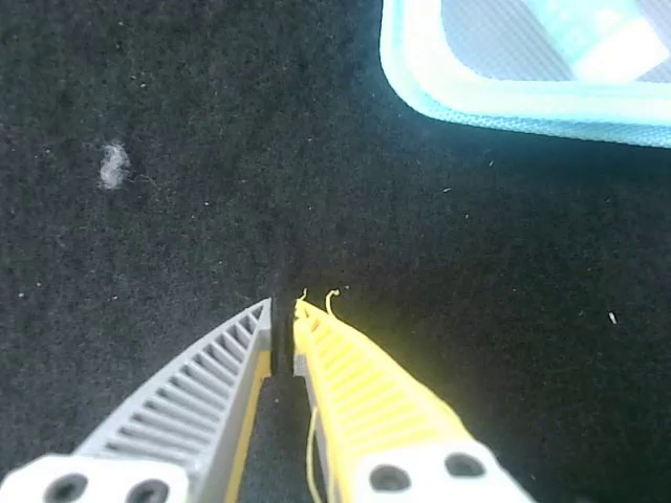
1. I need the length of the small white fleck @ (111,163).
19 millimeters.
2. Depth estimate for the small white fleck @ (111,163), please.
186 millimeters.
